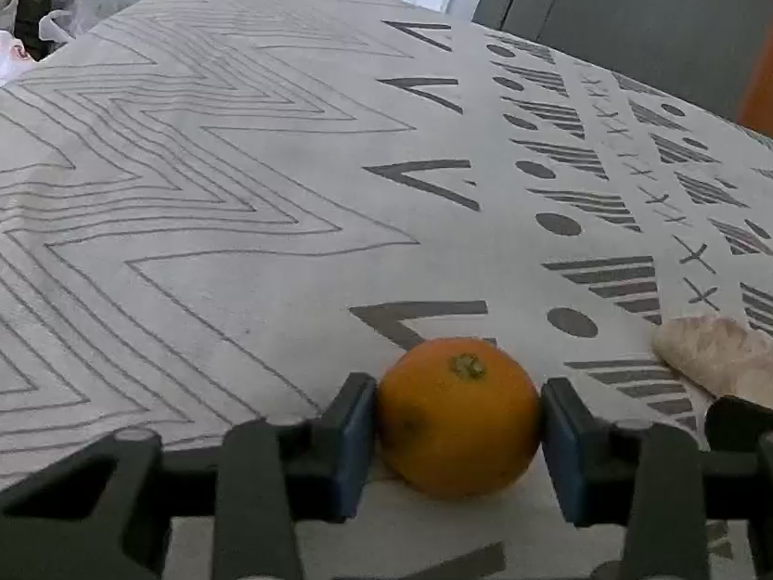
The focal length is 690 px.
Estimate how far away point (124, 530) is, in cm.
6.8
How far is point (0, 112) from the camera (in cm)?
21.0
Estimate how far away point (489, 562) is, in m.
0.149
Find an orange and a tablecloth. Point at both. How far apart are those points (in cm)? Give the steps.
Orange: pixel (458, 416), depth ≈ 14.1 cm
Tablecloth: pixel (99, 186), depth ≈ 19.7 cm
Difference in the image plane ≈ 12.6 cm
Depth difference = 19.7 - 14.1 = 5.6 cm
Total distance = sqrt(difference in the image plane^2 + depth difference^2) = sqrt(12.6^2 + 5.6^2) = 13.8 cm
